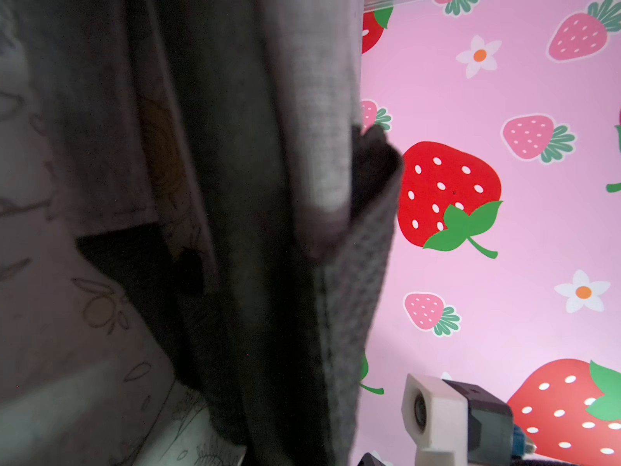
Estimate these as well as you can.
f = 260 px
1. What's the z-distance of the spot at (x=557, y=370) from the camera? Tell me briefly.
The depth is 0.445m.
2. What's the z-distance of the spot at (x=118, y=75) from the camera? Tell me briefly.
The depth is 0.060m.
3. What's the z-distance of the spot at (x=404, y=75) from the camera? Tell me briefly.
The depth is 0.504m.
